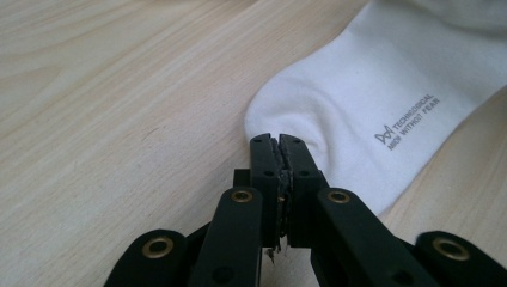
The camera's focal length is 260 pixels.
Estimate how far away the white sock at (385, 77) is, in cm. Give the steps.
Actual span ≈ 8.0 cm
Edges: (340, 34), (447, 136)
Apparent span = √((447 - 340)² + (136 - 34)²) = 148 px
Depth = focal length × actual span / apparent span = 260 × 8.0 / 148 = 14.1 cm
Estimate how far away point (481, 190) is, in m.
0.124
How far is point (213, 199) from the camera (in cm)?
10.8
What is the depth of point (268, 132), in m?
0.106
